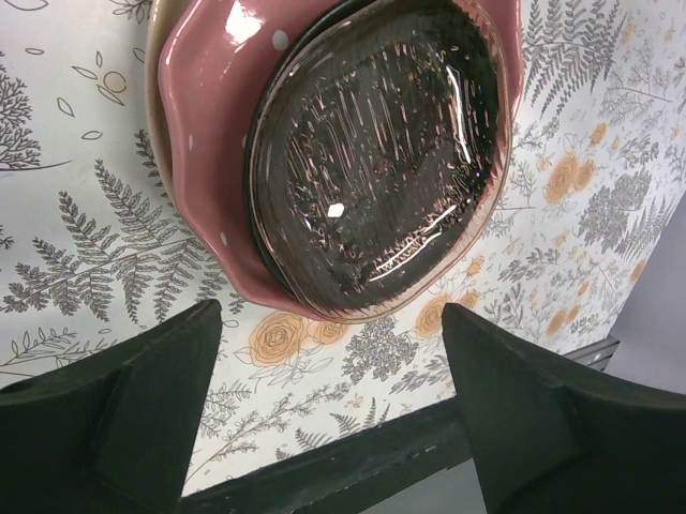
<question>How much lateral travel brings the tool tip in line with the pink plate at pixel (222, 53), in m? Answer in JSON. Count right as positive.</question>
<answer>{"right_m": -0.039}</answer>
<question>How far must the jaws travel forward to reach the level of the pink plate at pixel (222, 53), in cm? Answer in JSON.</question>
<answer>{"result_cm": 7.0}</answer>
